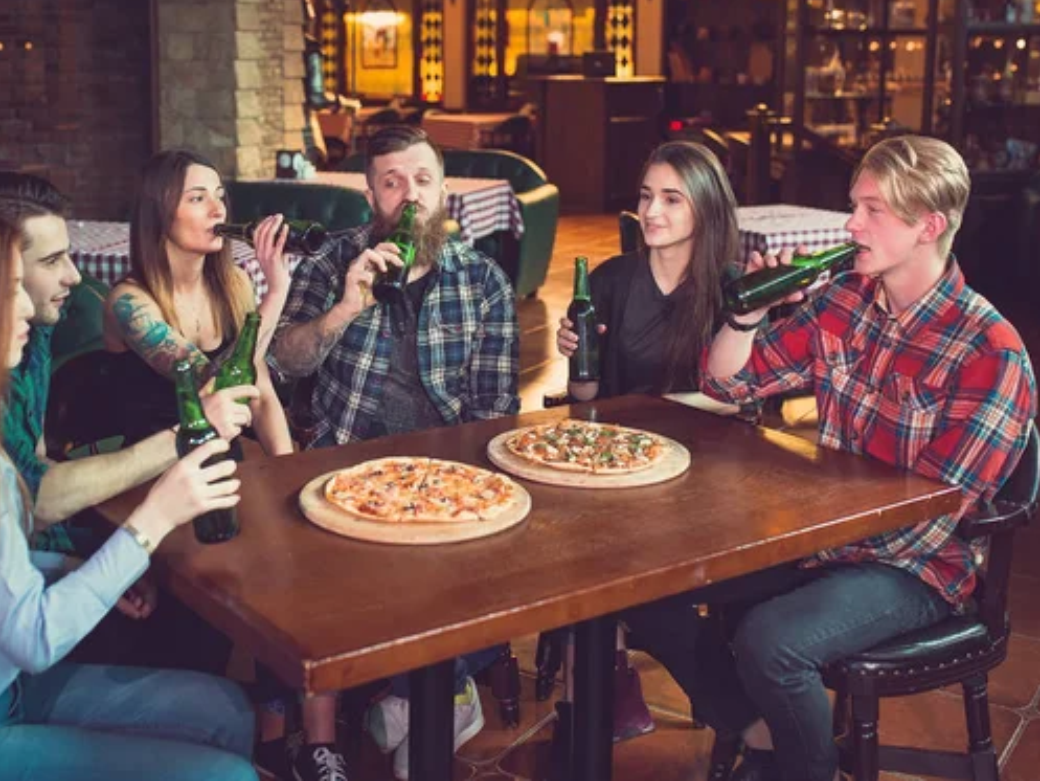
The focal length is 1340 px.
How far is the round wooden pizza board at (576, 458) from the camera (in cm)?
215.6
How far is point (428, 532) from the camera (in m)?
1.881
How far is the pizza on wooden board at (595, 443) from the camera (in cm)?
226.3
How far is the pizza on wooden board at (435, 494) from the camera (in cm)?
201.6
